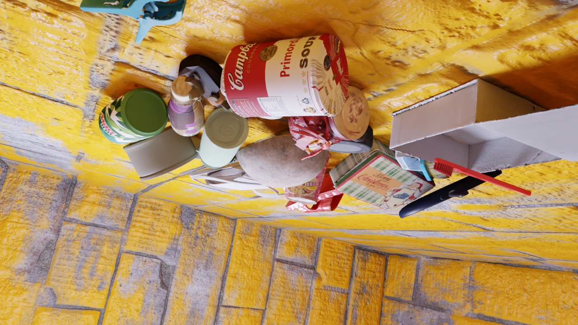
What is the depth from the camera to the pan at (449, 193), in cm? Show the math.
Opposite edges: (399, 216), (500, 170)
True size across the line of sight ≈ 19.0 cm
Size in the image = √((500 − 399)² + (216 − 170)²) = 111 px
Focal length ≈ 410 px
Distance = focal length × true size / size in the image = 410 × 19.0 / 111 = 70.2 cm
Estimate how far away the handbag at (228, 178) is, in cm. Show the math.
Opposite edges: (189, 174), (278, 192)
True size across the line of sight ≈ 22.1 cm
Size in the image = √((278 − 189)² + (192 − 174)²) = 91 px
Distance = focal length × true size / size in the image = 410 × 22.1 / 91 = 99.6 cm
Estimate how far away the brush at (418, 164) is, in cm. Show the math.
Opposite edges: (395, 152), (448, 177)
True size across the line of sight ≈ 10.3 cm
Size in the image = √((448 − 395)² + (177 − 152)²) = 59 px
Distance = focal length × true size / size in the image = 410 × 10.3 / 59 = 71.6 cm
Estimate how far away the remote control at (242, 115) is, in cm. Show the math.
Opposite edges: (222, 74), (276, 119)
True size across the line of sight ≈ 9.4 cm
Size in the image = √((276 − 222)² + (119 − 74)²) = 70 px
Distance = focal length × true size / size in the image = 410 × 9.4 / 70 = 55.1 cm
